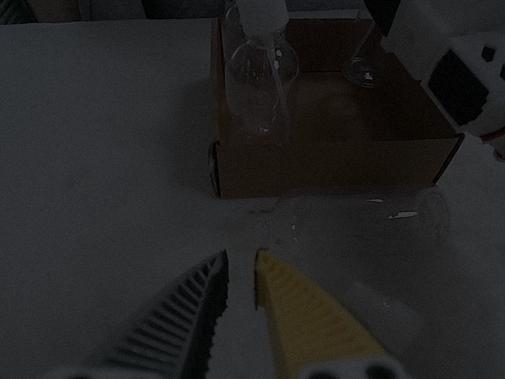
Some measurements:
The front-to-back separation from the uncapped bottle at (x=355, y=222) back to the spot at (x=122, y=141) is 5 centimeters.
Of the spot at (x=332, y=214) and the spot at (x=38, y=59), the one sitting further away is the spot at (x=38, y=59).
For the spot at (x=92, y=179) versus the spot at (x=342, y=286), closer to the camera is the spot at (x=342, y=286).
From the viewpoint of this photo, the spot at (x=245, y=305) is 20 centimeters away.
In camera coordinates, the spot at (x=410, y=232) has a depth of 23 centimeters.
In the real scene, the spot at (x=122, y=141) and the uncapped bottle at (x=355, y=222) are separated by 19 centimeters, point to point.
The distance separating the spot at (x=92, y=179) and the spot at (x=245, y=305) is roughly 14 centimeters.
